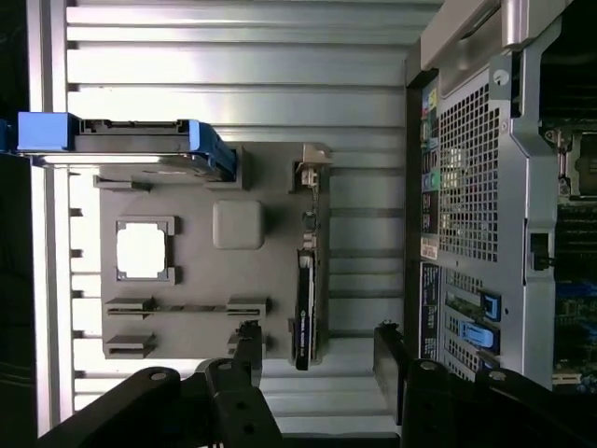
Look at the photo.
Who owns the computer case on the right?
I can't tell from the photo.
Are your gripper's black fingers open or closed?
Open
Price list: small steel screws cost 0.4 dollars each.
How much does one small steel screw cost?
0.4 dollars
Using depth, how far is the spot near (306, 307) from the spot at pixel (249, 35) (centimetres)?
approx. 26.0 centimeters
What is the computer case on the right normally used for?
It is used to house and protect a computer's internal parts.
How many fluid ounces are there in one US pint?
There are 16 US fluid ounces in one US pint.
